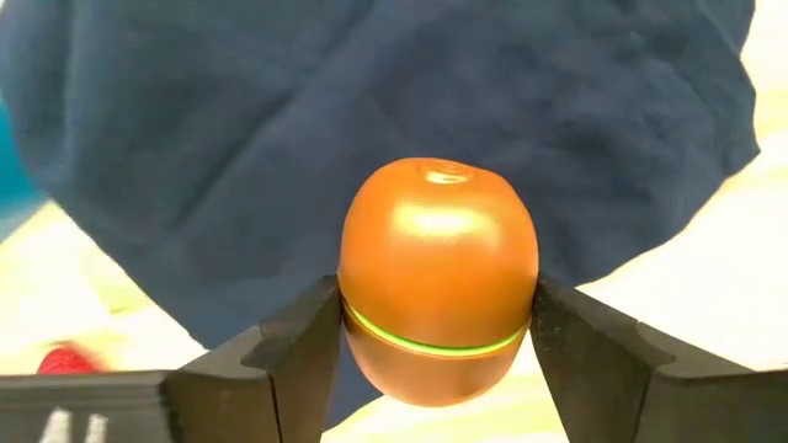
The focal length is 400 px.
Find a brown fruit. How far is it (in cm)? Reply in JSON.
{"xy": [438, 277], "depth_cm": 8.3}
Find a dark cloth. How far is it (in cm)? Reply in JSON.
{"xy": [368, 111], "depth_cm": 13.1}
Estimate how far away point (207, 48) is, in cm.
11.7
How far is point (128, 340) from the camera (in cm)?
20.2
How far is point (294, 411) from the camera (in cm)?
6.9
